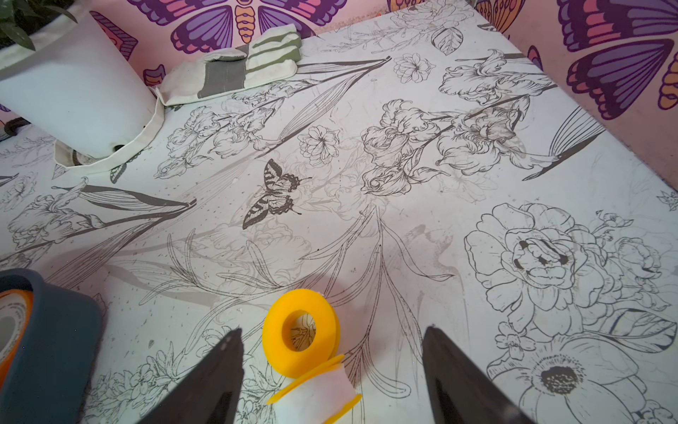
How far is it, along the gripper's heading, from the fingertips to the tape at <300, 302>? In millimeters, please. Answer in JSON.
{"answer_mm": 78}

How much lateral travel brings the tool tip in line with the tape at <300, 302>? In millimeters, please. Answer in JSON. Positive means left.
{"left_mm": 28}

